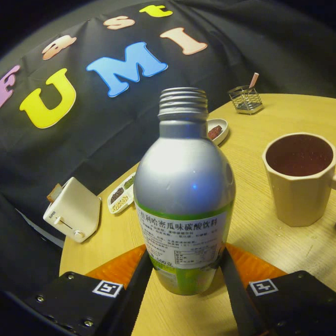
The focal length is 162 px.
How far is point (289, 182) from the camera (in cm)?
12.8
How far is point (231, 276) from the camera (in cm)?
9.2
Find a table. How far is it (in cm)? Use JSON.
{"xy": [311, 255], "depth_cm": 14.0}
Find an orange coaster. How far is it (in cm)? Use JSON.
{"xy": [117, 267], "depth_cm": 9.5}
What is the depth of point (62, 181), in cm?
62.0
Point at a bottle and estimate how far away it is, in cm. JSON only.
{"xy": [184, 196], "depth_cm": 7.6}
